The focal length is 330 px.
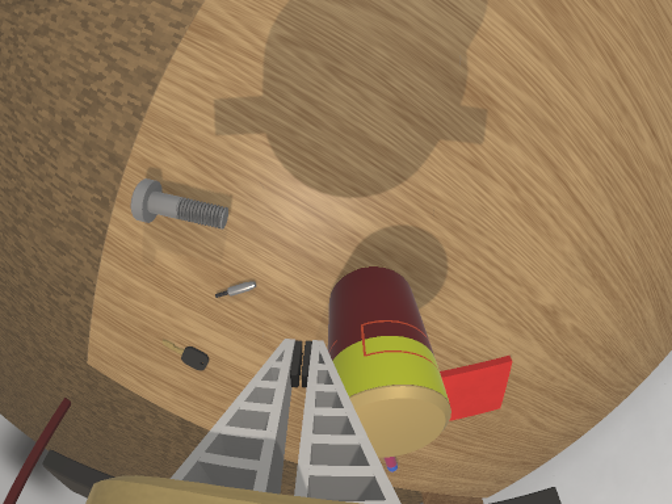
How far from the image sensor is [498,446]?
1.242 ft

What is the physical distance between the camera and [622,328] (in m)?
0.285

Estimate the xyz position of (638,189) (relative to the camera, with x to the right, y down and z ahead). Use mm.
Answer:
(283, -58, 211)

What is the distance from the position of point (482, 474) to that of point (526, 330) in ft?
1.093

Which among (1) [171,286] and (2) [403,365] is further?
(1) [171,286]

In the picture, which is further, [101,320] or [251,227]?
[101,320]

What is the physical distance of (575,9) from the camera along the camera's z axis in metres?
0.150

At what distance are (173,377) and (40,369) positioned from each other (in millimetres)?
2463

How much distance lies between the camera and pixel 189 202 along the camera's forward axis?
0.204 meters

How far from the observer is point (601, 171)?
206 millimetres

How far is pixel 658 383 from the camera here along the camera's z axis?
316 mm

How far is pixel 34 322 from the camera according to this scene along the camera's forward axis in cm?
137.7

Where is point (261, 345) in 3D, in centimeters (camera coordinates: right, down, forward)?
(-6.6, 8.4, 28.1)

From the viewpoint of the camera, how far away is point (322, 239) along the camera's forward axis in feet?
0.771

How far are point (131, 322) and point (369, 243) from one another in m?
0.239

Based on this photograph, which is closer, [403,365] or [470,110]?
[403,365]

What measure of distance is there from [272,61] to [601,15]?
0.260 m
